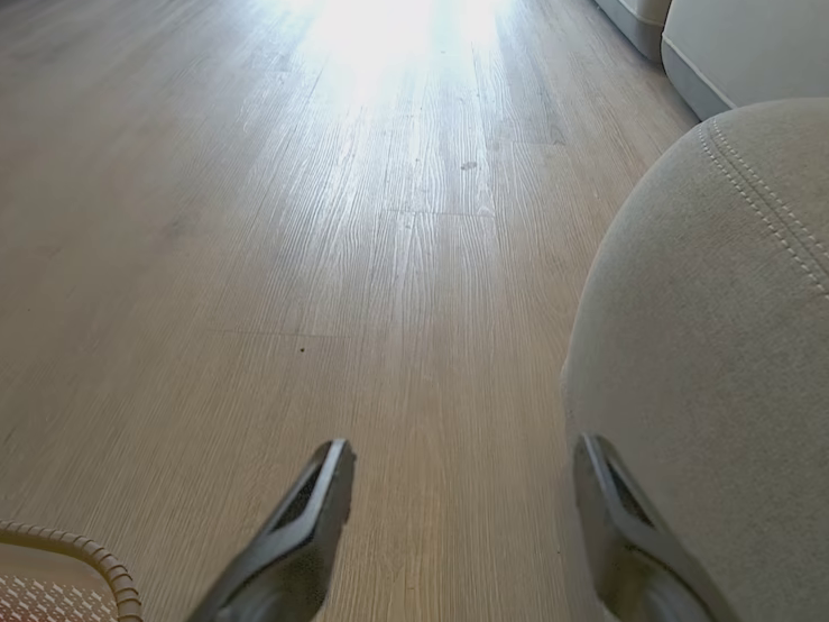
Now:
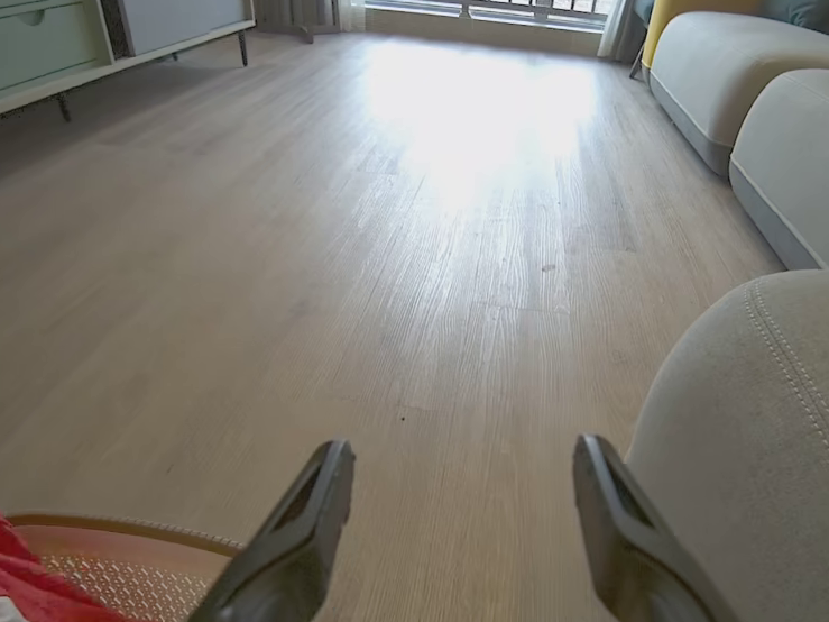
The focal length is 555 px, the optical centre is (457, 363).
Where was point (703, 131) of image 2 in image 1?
[632, 11]
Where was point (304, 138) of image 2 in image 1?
[179, 37]
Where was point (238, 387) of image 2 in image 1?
[96, 329]
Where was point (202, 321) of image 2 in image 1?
[50, 254]
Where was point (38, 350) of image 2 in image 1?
out of view
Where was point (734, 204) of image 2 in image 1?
[668, 91]
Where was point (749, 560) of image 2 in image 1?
[730, 488]
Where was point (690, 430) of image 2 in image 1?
[638, 321]
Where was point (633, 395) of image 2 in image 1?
[569, 300]
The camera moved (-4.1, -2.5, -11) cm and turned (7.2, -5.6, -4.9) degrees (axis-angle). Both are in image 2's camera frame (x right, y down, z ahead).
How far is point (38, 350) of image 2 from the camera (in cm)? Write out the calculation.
In image 1: out of view, so can't triangulate
Depth ≈ 81.9 cm
